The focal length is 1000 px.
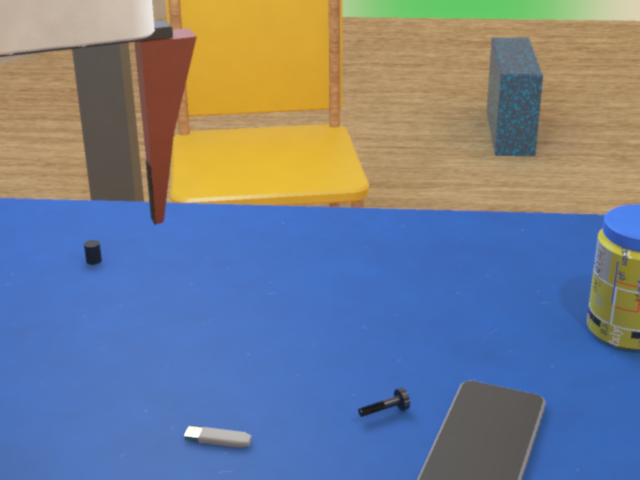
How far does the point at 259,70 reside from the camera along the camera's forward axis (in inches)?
96.59

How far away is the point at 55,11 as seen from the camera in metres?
0.466

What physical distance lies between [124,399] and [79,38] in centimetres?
46.3

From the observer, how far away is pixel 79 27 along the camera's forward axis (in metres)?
0.473

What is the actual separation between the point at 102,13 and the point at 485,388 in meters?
0.519

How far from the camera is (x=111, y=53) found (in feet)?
8.347

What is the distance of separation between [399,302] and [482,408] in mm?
197

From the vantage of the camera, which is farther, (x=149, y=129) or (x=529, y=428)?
(x=529, y=428)

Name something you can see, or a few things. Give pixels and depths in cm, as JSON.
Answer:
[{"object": "bolt", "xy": [396, 400], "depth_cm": 84.5}]

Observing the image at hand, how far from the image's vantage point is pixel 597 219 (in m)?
1.178

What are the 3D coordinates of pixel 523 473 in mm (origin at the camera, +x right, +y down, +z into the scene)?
(157, 181, 773)

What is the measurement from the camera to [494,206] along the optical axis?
3182 mm

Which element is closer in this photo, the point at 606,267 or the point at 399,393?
the point at 399,393

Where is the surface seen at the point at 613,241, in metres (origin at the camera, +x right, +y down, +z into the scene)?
(0.263, 0.001, 0.897)

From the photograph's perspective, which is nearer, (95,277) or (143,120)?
(143,120)

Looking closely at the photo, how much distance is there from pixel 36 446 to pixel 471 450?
1.154 feet

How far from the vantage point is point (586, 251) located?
1.107 metres

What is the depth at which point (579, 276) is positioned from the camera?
1.057 meters
